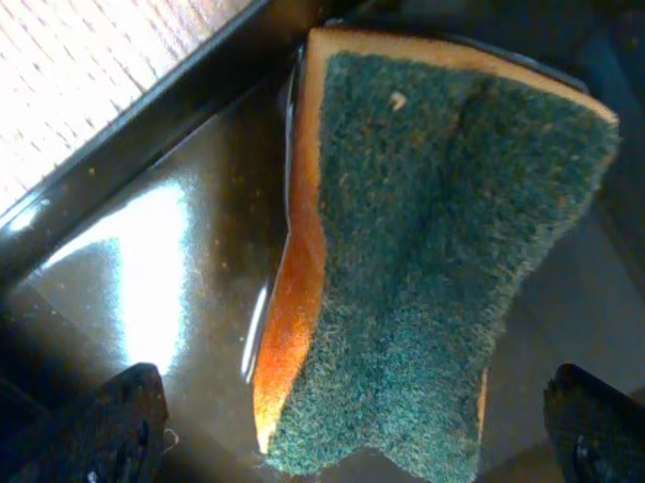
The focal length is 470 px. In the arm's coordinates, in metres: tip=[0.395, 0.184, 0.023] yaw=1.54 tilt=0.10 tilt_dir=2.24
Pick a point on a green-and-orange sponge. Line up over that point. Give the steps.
Green-and-orange sponge: pixel (433, 256)
Where the gripper would land: (351, 389)
Gap right in the image: about 0.015 m
Gap up in the image: about 0.028 m
Image right, in the arm's axes = (cos(yaw), sin(yaw)) = (cos(1.54), sin(1.54)) = (0.031, 1.000)
Image up, in the arm's axes = (-sin(yaw), cos(yaw)) = (-1.000, 0.031)
Move = gap right * image right + gap up * image up = 0.015 * (0.031, 1.000) + 0.028 * (-1.000, 0.031) = (-0.028, 0.016) m
Goal = tip + move = (0.395, 0.184) + (-0.028, 0.016) = (0.367, 0.200) m
Length of the move = sqrt((-0.028)^2 + 0.016^2) = 0.032 m
Lined up before the move (within 0.02 m)? 0.032 >= 0.02, so no
